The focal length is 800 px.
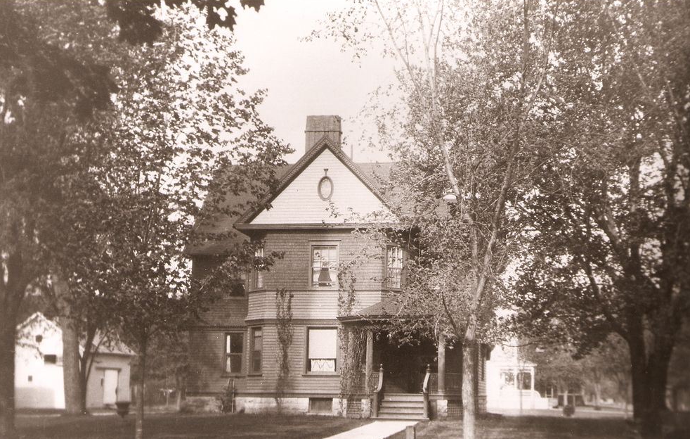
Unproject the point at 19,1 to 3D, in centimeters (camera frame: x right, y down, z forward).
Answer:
(-612, -409, 1496)

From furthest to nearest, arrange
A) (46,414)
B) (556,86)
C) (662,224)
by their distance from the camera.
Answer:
(46,414), (556,86), (662,224)

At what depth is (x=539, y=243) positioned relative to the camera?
610 inches

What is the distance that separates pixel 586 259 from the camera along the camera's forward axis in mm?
15581

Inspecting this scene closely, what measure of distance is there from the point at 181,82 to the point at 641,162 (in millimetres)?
8618

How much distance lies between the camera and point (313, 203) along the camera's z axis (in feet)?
91.7

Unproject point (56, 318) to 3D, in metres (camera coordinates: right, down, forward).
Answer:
(-7.90, 2.70, 21.80)

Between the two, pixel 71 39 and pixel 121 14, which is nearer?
pixel 121 14

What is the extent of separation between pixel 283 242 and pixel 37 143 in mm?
14225

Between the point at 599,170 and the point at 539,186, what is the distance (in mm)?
1163

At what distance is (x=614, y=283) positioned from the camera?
14.9 m

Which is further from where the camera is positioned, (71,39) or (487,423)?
(487,423)

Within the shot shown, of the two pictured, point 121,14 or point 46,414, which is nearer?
point 121,14

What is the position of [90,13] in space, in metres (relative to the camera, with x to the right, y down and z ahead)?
(-4.97, -4.01, 15.52)

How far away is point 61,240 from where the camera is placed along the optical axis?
569 inches

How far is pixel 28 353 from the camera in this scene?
20379 millimetres

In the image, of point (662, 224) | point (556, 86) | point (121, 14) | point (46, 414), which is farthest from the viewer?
point (46, 414)

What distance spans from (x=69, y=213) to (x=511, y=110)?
325 inches

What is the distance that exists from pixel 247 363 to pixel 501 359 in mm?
13654

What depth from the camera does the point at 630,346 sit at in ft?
44.4

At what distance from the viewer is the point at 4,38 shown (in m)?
11.8

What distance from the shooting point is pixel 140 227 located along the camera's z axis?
46.5 feet

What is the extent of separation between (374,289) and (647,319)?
14.5m
